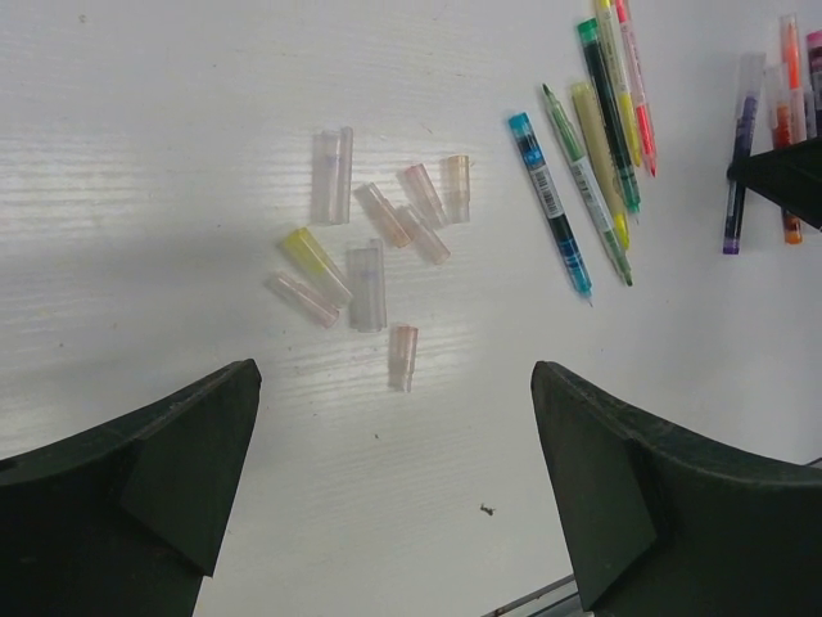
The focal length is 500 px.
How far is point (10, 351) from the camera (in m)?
0.180
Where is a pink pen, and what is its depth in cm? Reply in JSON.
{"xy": [637, 86], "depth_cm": 29.7}
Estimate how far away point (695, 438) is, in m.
0.087
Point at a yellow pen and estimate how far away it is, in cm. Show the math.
Location: (586, 106)
Opposite edges: (579, 82), (627, 246)
Apparent size = sqrt((627 - 579)^2 + (246 - 82)^2) = 171 px
Real size ≈ 10.2 cm
Distance from the camera = focal length * real size / apparent size = 500 * 10.2 / 171 = 29.8 cm
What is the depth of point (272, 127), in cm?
21.1
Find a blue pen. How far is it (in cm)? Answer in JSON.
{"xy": [520, 125], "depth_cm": 26.4}
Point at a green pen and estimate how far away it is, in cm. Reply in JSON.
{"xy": [563, 129], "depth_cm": 27.7}
